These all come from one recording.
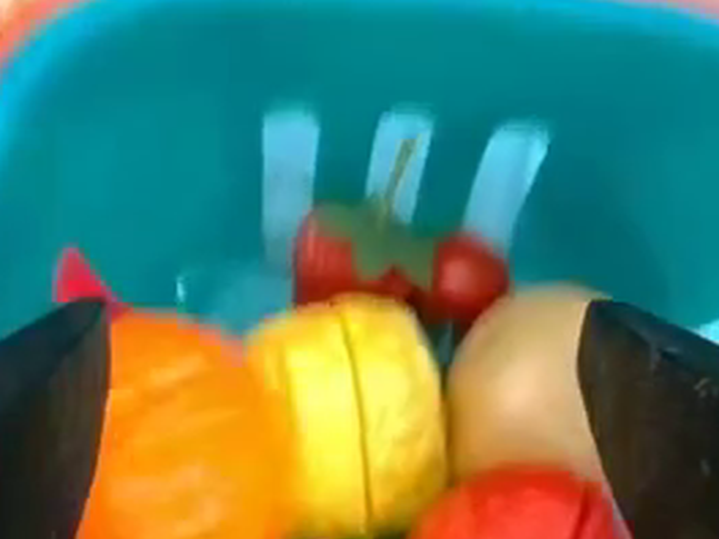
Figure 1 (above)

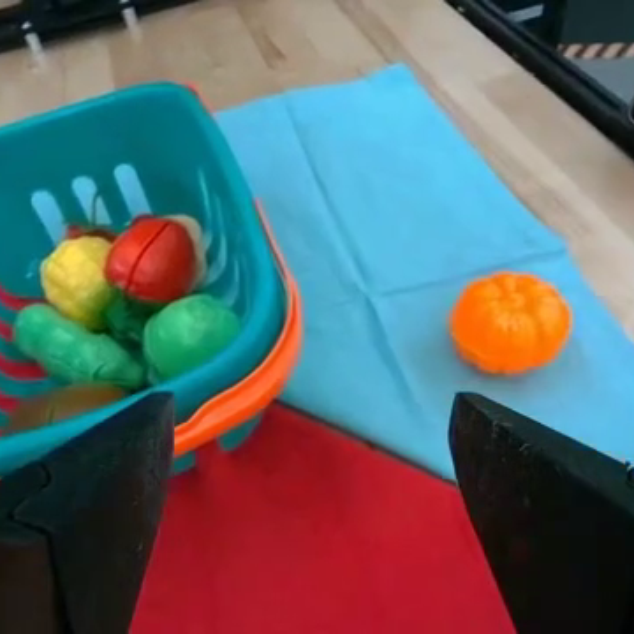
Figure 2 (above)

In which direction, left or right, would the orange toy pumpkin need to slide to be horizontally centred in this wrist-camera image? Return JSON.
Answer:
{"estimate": "left"}
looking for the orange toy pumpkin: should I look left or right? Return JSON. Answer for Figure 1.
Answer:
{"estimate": "left"}
